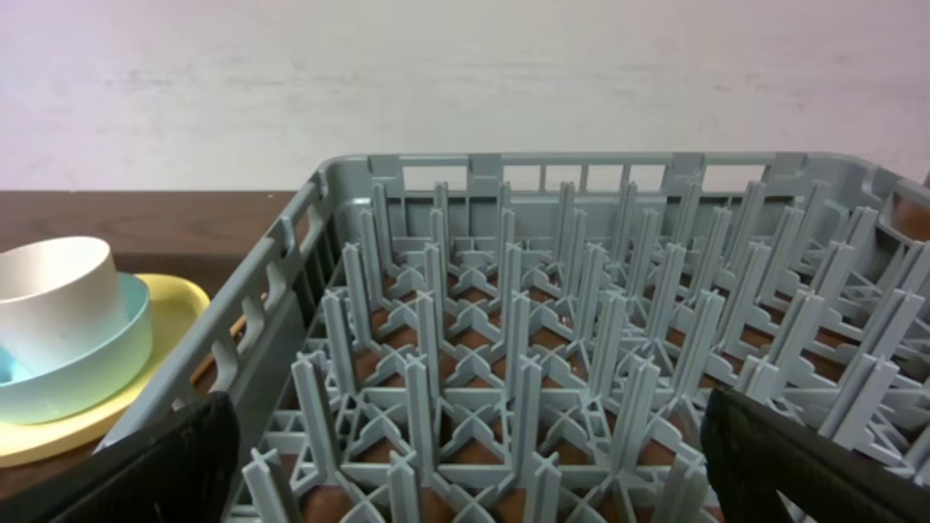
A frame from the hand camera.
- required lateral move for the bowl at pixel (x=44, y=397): left
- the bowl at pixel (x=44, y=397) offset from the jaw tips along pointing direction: 6 inches
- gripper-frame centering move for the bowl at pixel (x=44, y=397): left: 10 inches, down: 5 inches
